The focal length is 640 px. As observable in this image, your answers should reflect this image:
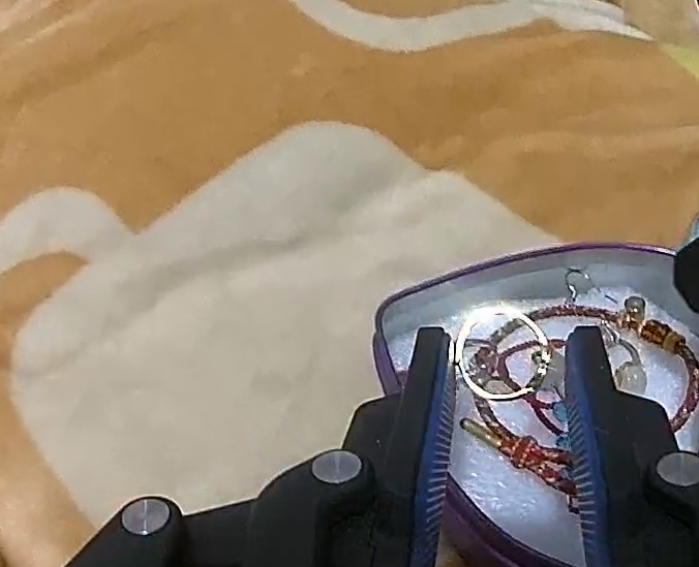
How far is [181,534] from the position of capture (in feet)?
0.26

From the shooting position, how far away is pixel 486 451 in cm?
14.5

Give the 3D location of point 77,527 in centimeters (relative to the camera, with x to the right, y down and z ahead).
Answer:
(-8.0, 7.0, 16.0)

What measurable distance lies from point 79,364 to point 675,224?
0.680 ft

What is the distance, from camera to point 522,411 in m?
0.15

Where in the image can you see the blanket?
(119,164)

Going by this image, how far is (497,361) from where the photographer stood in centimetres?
16.3

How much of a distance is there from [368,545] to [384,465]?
1.4cm

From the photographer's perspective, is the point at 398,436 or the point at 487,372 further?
the point at 487,372

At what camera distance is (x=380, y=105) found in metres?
0.23

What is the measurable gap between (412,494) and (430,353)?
3.6 cm

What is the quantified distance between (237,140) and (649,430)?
173 millimetres

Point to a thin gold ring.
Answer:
(497, 357)

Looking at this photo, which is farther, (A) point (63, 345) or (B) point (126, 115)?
(B) point (126, 115)

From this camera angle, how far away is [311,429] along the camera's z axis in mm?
178

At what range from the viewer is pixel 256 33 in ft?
0.78

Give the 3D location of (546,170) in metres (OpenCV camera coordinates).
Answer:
(0.071, -0.040, 0.218)

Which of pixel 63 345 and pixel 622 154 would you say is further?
pixel 622 154

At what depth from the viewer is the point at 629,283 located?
0.557ft
